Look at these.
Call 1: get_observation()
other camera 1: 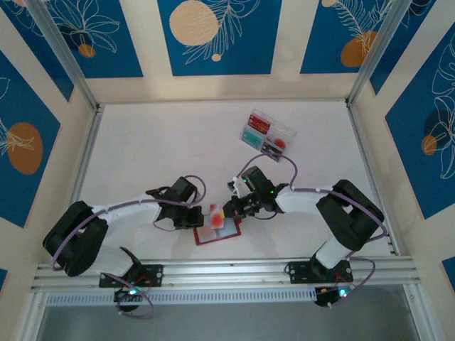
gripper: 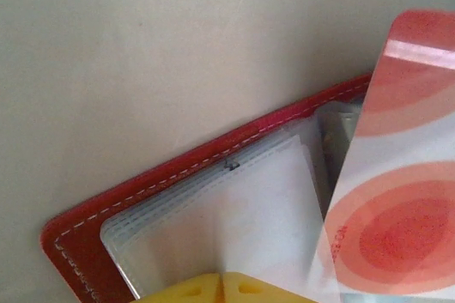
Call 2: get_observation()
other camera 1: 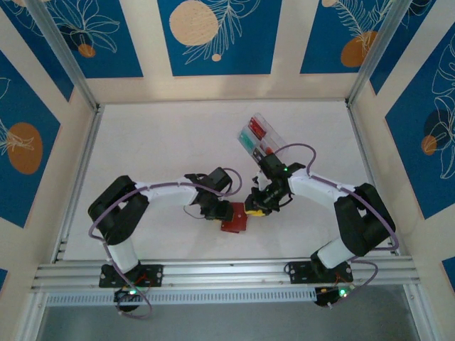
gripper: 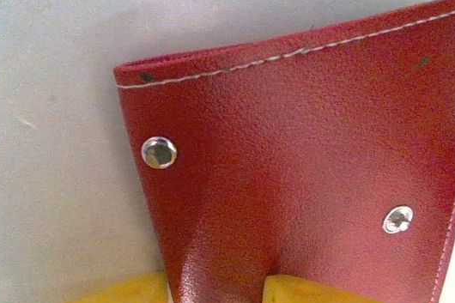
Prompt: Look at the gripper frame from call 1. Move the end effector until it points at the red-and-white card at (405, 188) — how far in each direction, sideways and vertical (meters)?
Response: Right: 0.046 metres; up: 0.030 metres.

